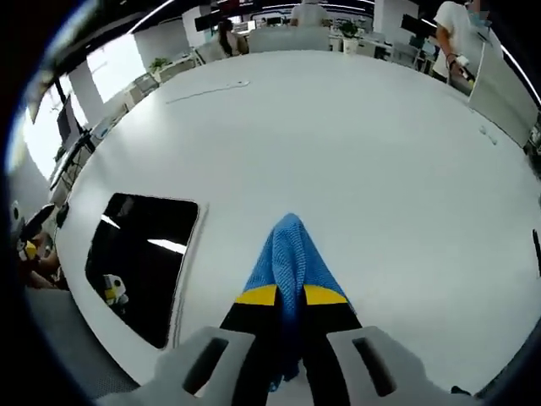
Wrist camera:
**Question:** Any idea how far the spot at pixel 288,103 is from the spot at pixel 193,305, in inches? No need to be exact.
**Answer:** Roughly 13in in a straight line.

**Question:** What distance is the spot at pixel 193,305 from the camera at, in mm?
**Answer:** Estimated at 118mm.

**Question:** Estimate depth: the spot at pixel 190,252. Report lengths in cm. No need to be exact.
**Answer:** About 14cm.

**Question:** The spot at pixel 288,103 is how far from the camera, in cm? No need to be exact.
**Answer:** I'd estimate 28cm.

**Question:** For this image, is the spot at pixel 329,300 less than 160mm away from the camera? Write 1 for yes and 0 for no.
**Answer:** 1

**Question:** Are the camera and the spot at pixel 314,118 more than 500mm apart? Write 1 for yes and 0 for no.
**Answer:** 0

